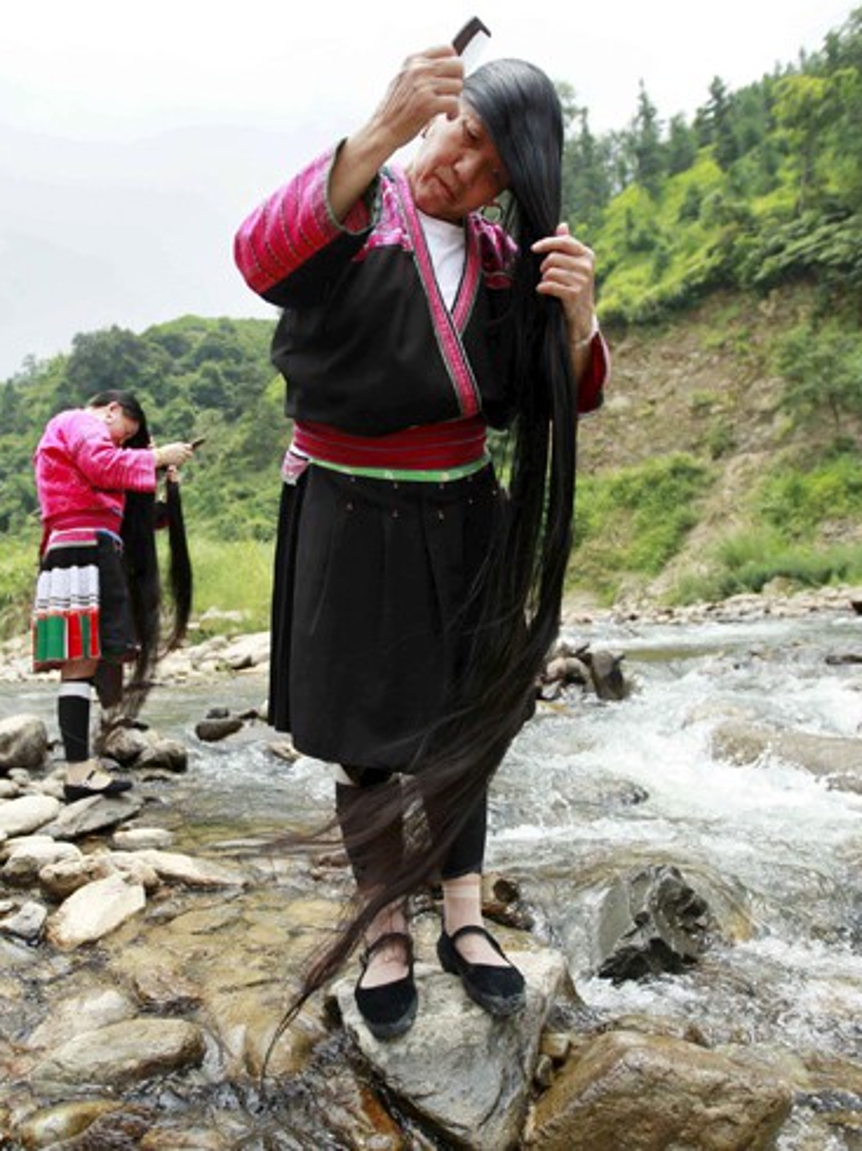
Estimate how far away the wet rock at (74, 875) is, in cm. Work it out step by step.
Endpoints: (40, 890), (108, 855)
Actual size ≈ 24.6 cm
Size in pixels = √((108 − 40)² + (890 − 855)²) = 76 px
Focal length ≈ 820 px
Depth = focal length × actual size ÷ size in pixels = 820 × 24.6 ÷ 76 = 265.4 cm
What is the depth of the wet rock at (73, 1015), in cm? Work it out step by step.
Endpoints: (24, 1043), (133, 1001)
Actual size ≈ 26.5 cm
Size in pixels = √((133 − 24)² + (1043 − 1001)²) = 117 px
Depth = focal length × actual size ÷ size in pixels = 820 × 26.5 ÷ 117 = 185.7 cm
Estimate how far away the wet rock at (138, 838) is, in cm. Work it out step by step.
Endpoints: (110, 840), (173, 838)
Actual size ≈ 24.3 cm
Size in pixels = √((173 − 110)² + (840 − 838)²) = 63 px
Depth = focal length × actual size ÷ size in pixels = 820 × 24.3 ÷ 63 = 316.3 cm
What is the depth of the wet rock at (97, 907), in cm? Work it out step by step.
Endpoints: (49, 941), (140, 881)
Actual size ≈ 32.3 cm
Size in pixels = √((140 − 49)² + (941 − 881)²) = 109 px
Depth = focal length × actual size ÷ size in pixels = 820 × 32.3 ÷ 109 = 243.0 cm
